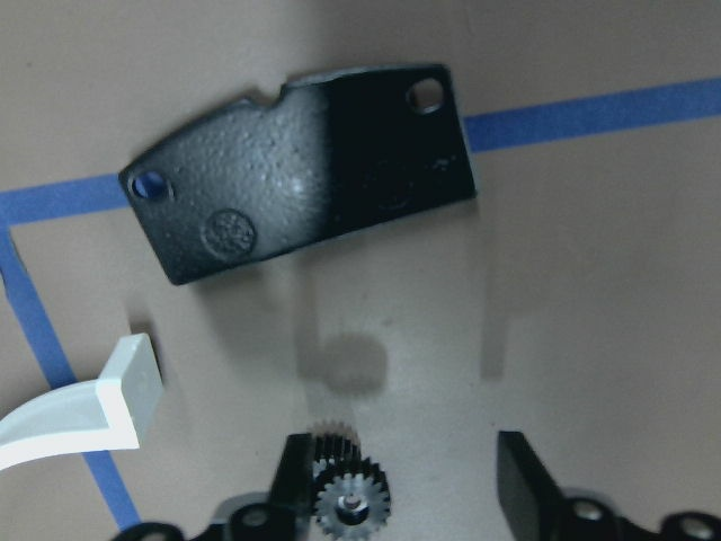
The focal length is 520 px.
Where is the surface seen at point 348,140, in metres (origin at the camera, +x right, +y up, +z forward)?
(-0.004, 0.033, 0.131)

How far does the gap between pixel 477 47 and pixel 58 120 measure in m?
0.11

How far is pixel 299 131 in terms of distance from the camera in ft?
0.43

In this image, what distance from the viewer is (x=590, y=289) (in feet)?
0.52

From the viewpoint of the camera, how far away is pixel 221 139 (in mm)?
132

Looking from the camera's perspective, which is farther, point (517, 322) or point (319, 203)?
point (517, 322)

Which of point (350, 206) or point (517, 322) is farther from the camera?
point (517, 322)

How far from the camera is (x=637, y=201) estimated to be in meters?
0.15

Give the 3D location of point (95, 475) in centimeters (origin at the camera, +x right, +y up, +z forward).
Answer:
(-9.8, -7.4, 19.0)

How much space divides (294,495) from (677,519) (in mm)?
81

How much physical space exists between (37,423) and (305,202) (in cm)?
10.9

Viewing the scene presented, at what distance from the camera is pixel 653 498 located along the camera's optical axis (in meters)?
0.19

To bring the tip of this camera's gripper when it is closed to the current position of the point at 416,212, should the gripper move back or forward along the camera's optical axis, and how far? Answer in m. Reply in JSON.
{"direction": "back", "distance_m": 0.022}

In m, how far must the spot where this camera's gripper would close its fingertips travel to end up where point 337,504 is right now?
0.03

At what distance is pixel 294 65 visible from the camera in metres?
0.13

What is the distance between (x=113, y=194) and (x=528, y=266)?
122 millimetres

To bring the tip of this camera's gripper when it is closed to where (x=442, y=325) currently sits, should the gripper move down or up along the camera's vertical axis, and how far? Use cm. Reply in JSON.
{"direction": "up", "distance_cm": 4.1}

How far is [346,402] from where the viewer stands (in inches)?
6.93

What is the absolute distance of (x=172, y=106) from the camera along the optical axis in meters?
0.14

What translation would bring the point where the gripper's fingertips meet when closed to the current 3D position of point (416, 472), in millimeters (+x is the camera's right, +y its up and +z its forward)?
(7, -15, 28)

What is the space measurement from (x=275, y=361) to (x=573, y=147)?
0.11 metres

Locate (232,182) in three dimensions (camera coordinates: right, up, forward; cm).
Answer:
(-3.4, 2.4, 13.6)

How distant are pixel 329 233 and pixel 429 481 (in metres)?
0.10

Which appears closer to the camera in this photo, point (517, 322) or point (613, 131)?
point (613, 131)

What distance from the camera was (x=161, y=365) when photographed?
17.0cm
